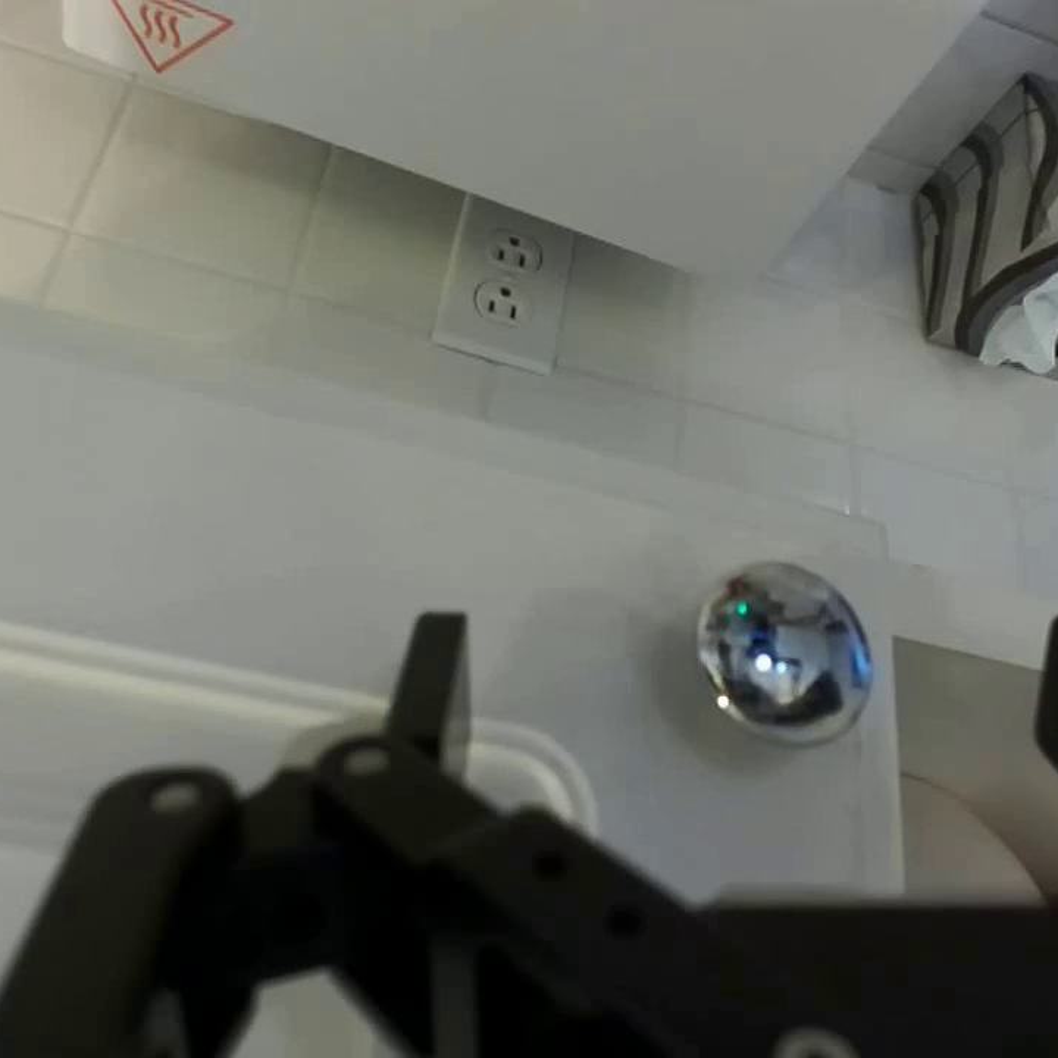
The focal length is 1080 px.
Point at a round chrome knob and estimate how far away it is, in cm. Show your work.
Pixel: (785, 654)
Opposite edges: (750, 566), (820, 741)
Apparent span = sqrt((820 - 750)^2 + (741 - 566)^2) = 188 px
Physical span: about 3.2 cm
Depth = focal length * physical span / apparent span = 1080 * 3.2 / 188 = 18.4 cm
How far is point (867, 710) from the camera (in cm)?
19.9
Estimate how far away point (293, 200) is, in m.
0.611
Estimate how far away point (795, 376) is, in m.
0.667
